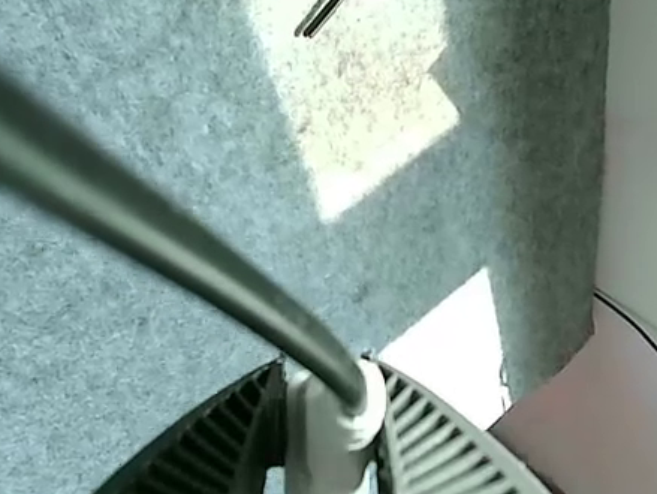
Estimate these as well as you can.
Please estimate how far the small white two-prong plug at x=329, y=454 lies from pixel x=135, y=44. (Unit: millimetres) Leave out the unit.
223
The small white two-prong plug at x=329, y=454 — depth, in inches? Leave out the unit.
4.5
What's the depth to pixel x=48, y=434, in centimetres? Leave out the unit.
33.7
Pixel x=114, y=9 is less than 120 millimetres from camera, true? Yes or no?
no
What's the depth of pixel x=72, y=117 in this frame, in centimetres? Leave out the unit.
28.0
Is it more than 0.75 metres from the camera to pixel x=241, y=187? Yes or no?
no
